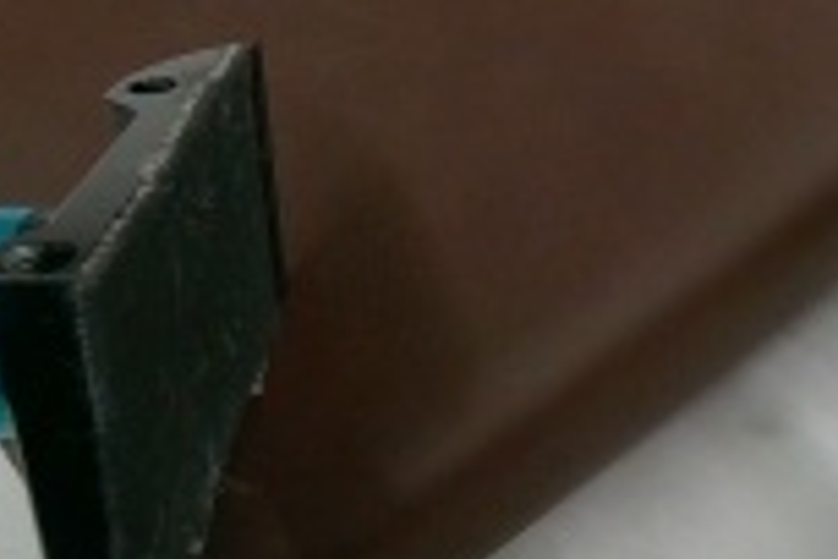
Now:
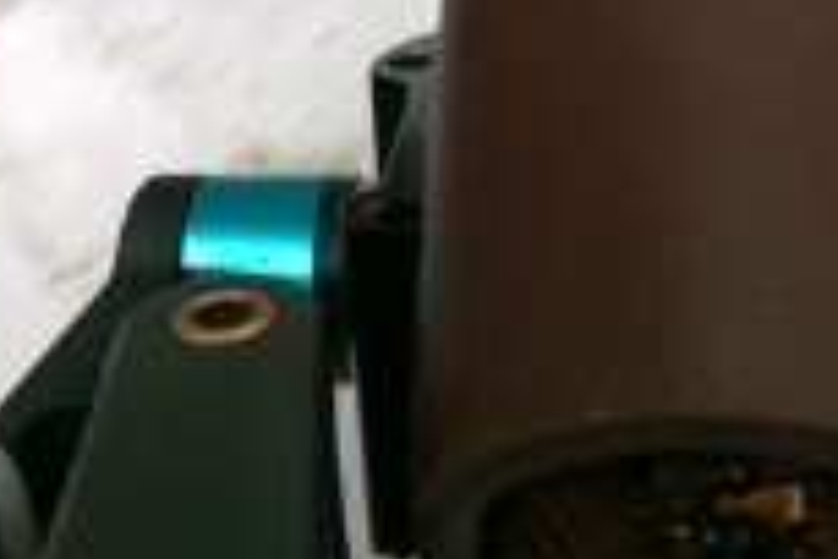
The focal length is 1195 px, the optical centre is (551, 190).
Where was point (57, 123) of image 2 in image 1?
out of view
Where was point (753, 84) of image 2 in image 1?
moved
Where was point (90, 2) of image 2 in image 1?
out of view
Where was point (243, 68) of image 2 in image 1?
out of view
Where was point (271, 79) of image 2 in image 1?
out of view
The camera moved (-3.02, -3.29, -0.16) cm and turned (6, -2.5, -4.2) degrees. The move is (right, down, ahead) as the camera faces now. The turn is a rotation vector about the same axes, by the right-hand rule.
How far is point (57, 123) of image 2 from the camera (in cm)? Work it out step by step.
Match in image 1: out of view, so can't triangulate
Estimated depth ≈ 19.2 cm
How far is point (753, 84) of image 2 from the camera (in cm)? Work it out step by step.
Match in image 1: it moved, so can't triangulate
Estimated depth ≈ 7.1 cm
